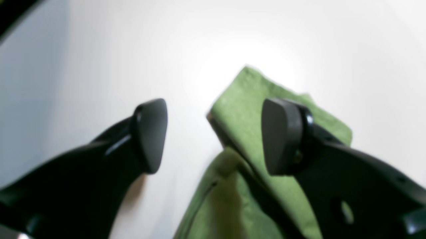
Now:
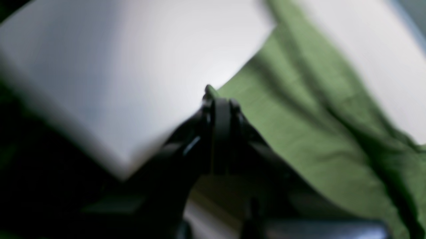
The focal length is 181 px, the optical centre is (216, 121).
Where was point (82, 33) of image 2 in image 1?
[8, 99]
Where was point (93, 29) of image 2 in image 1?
[21, 88]
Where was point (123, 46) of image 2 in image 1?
[57, 100]
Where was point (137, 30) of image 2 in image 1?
[73, 73]
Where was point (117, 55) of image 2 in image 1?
[51, 115]
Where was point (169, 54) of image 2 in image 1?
[116, 94]
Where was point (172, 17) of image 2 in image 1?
[115, 43]
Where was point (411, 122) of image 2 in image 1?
out of view
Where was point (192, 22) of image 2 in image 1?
[141, 42]
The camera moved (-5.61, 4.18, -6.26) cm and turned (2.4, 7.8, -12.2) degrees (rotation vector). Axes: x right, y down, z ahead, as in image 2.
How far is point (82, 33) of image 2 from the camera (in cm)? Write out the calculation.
In image 1: (8, 99)
Lens distortion: too large to triangulate
Estimated depth ≈ 20.3 cm
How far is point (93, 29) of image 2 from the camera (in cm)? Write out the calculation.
In image 1: (21, 88)
Lens distortion: too large to triangulate
Estimated depth ≈ 20.9 cm
